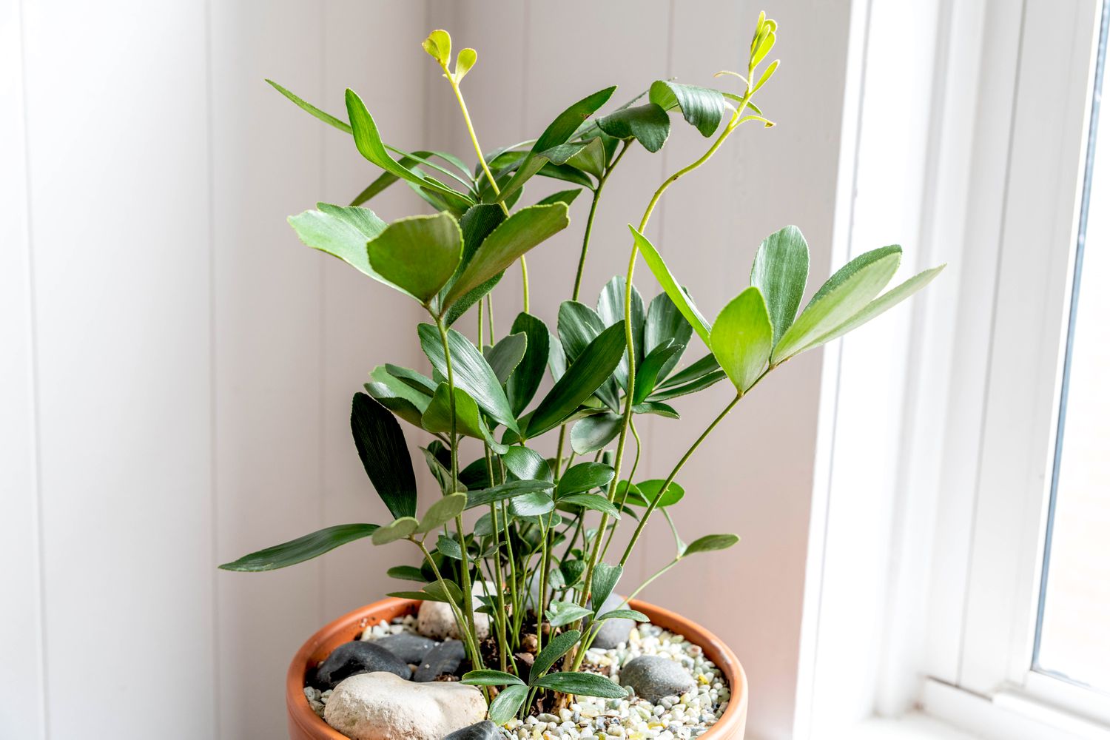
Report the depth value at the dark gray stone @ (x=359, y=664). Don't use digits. seven hundred thirty-two millimetres
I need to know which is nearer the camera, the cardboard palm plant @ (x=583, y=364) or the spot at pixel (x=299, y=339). the cardboard palm plant @ (x=583, y=364)
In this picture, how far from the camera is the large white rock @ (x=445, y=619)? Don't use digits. eight hundred eleven millimetres
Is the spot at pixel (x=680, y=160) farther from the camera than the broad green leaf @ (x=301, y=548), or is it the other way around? the spot at pixel (x=680, y=160)
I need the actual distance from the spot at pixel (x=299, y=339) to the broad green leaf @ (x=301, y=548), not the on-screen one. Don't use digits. three hundred sixty millimetres
